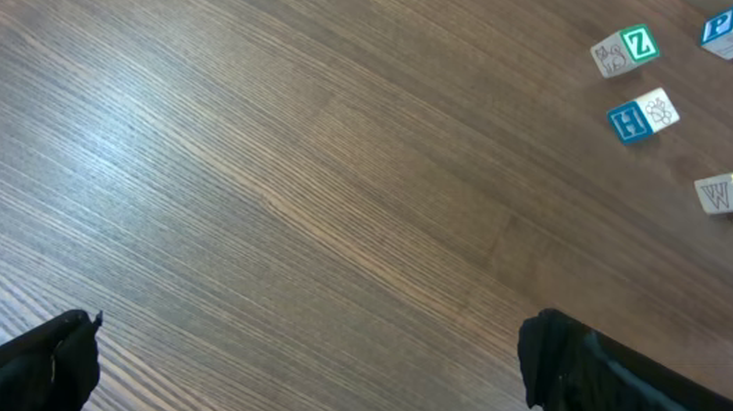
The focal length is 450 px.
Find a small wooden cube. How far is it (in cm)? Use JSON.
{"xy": [627, 49], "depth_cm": 36.4}
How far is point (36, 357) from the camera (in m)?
0.077
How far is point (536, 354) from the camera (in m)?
0.096
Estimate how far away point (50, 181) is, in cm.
29.1
